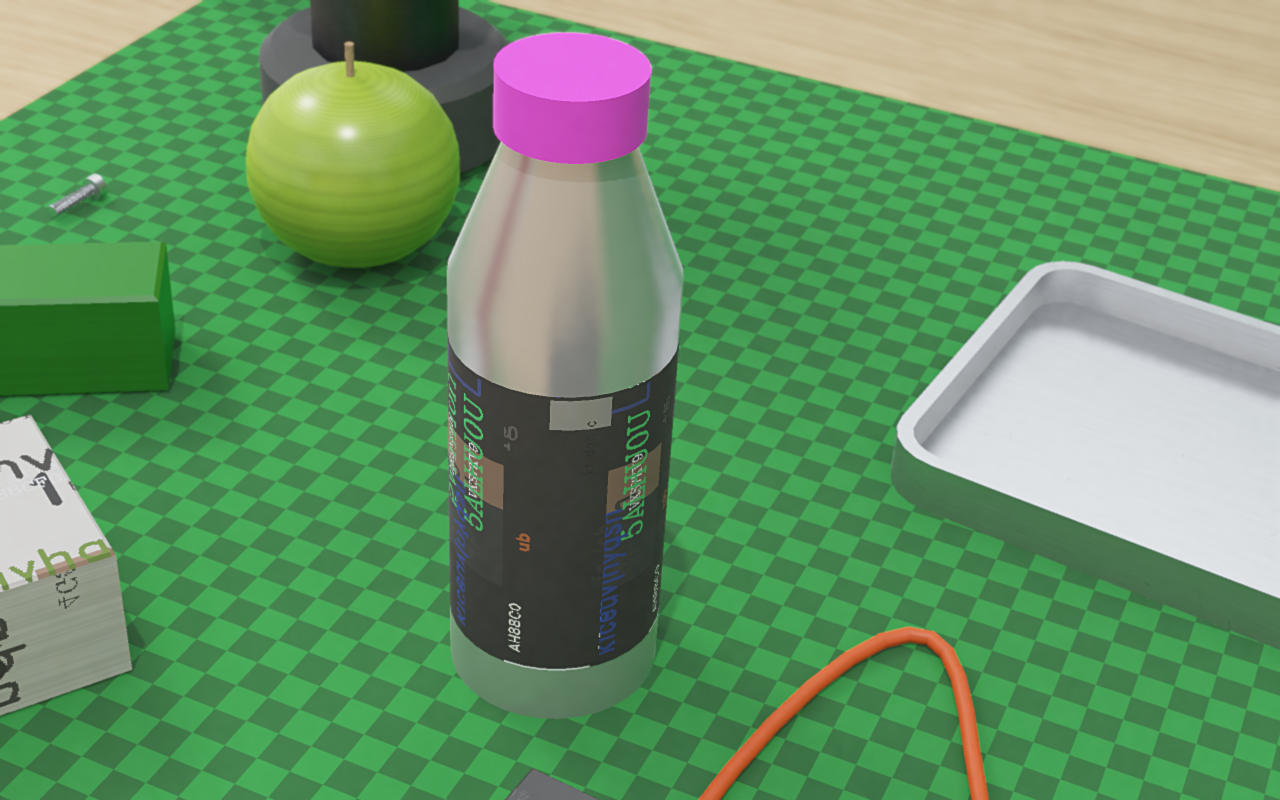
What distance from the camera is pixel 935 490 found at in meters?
0.493

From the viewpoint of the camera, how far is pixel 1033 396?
1.766ft

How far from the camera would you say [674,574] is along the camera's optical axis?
472 mm

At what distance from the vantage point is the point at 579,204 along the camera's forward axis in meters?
0.362

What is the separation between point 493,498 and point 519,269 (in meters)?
0.055

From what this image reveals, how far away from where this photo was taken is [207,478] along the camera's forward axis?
0.493 m

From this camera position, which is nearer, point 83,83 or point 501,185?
point 501,185

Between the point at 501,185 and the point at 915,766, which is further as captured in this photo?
the point at 915,766

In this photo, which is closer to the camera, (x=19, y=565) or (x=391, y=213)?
(x=19, y=565)

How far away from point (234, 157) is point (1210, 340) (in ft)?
1.049

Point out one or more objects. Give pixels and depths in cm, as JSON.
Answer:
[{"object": "bolt", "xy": [88, 190], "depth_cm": 60.2}]

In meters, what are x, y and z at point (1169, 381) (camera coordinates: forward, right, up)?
(0.548, 0.153, 0.005)

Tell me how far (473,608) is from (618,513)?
0.145 ft

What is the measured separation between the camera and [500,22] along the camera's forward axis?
73.3cm

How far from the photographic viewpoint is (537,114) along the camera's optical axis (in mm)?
353

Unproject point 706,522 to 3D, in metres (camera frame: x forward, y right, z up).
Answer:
(0.489, 0.017, -0.032)

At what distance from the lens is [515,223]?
36.6 cm

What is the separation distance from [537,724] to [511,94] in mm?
149
